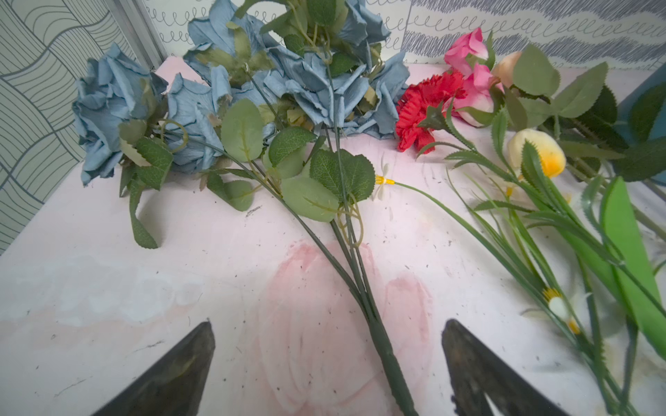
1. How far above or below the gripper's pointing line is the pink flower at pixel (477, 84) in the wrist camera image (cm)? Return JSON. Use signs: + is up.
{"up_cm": 8}
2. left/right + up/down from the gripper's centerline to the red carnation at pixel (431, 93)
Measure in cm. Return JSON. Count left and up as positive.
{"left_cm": -9, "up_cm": 8}
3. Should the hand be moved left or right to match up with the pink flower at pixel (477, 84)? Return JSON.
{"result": "right"}
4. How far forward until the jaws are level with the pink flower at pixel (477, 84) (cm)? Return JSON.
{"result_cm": 19}
